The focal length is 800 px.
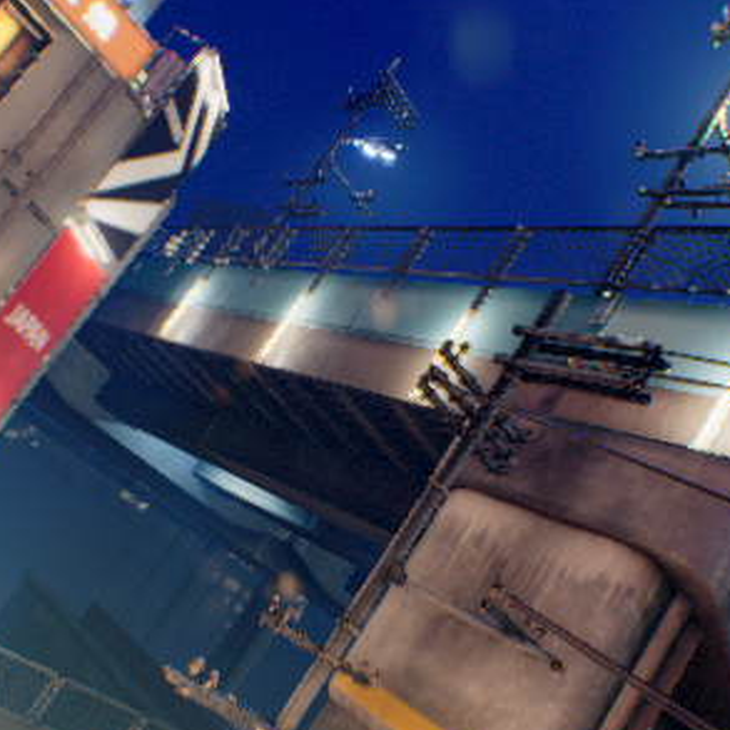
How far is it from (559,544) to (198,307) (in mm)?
14242

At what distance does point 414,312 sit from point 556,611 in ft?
25.1

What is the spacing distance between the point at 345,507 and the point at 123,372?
15.3 meters

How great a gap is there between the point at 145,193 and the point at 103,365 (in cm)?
1419

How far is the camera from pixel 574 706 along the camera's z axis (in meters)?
8.12

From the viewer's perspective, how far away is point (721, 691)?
9.38 metres

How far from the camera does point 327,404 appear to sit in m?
17.9

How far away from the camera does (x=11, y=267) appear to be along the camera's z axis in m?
15.1

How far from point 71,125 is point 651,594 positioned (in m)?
13.0

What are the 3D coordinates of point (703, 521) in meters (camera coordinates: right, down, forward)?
(3.60, 1.73, 8.54)

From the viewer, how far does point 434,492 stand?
866 cm

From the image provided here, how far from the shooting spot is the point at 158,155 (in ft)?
58.1

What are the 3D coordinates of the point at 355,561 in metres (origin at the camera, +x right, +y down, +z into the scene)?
(-0.37, 6.81, 26.41)

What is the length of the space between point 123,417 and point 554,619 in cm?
2495

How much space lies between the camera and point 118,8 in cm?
1566

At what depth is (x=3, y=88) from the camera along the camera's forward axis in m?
15.2

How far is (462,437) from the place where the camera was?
351 inches

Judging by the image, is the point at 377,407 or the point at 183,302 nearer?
the point at 377,407

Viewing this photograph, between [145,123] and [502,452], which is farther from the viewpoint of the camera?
[145,123]

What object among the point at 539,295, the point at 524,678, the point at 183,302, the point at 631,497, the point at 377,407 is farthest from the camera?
the point at 183,302

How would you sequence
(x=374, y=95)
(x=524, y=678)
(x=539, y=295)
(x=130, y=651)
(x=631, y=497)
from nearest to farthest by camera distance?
1. (x=524, y=678)
2. (x=631, y=497)
3. (x=539, y=295)
4. (x=374, y=95)
5. (x=130, y=651)

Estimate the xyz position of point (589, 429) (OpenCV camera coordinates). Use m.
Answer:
(2.79, 0.88, 10.12)

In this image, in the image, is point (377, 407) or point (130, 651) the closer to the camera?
point (377, 407)
